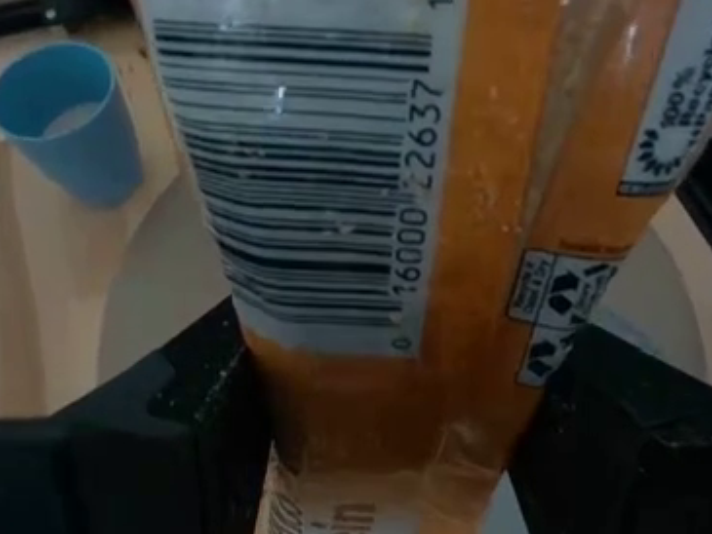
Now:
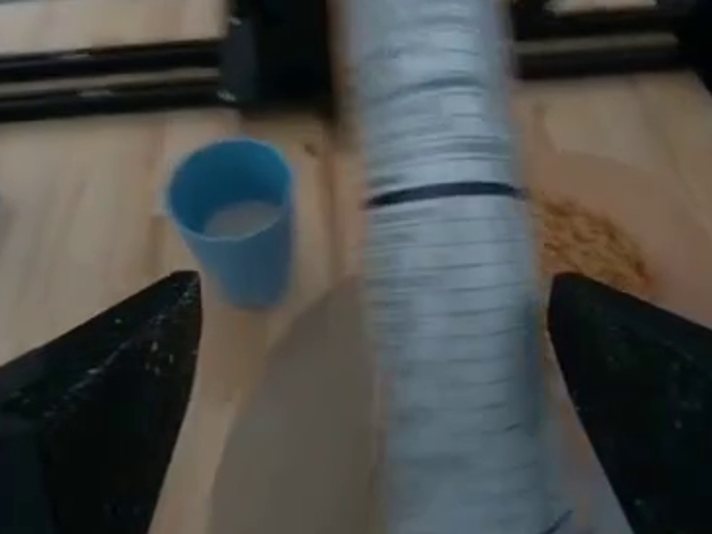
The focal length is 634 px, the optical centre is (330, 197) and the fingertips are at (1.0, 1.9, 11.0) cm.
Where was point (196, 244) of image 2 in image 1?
[31, 150]
